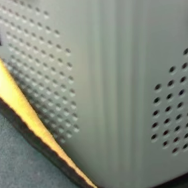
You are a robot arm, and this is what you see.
Find the depth of pixel (141, 91). Reply in plain English.
Close to 0.258 m.

Identify the one closer to the camera: pixel (47, 58) or the box @ (114, 76). Reply in plain English.
I'd say the box @ (114, 76).

Tell me which of pixel (145, 2) and pixel (19, 184) is more distant from the lens. Reply in plain English.
Pixel (19, 184) is further away.

need distance pixel (19, 184) to the box @ (114, 76)
Reply in plain English.
They're about 0.130 m apart.

